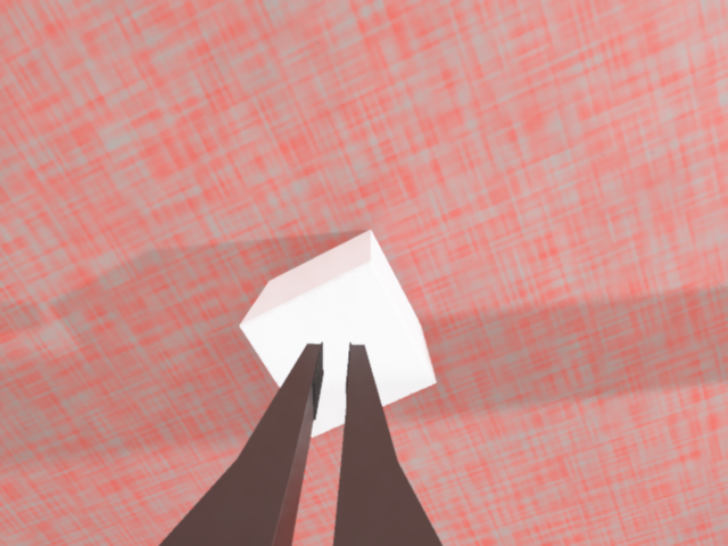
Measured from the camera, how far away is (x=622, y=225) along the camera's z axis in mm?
221

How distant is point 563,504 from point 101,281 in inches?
11.49

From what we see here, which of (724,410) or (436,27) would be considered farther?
(724,410)

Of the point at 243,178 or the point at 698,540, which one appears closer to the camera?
the point at 243,178

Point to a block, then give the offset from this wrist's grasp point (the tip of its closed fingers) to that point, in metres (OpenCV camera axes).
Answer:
(336, 316), offset (-0.002, -0.012, 0.023)

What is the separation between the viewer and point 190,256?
22.8 centimetres

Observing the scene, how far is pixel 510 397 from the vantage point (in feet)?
0.820

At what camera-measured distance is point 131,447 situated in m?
0.262

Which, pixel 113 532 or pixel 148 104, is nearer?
pixel 148 104

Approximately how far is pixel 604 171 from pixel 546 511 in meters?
0.202

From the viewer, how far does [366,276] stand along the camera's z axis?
169 mm

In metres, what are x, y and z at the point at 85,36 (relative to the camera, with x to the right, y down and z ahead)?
(-0.122, -0.104, 0.198)

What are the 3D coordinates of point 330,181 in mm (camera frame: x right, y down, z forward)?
(-16, -44, 216)

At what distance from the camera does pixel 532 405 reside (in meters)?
0.251

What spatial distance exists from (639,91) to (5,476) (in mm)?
400

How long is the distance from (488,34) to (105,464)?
30.8cm

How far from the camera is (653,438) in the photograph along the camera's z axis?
0.843 feet

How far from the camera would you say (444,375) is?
246 mm
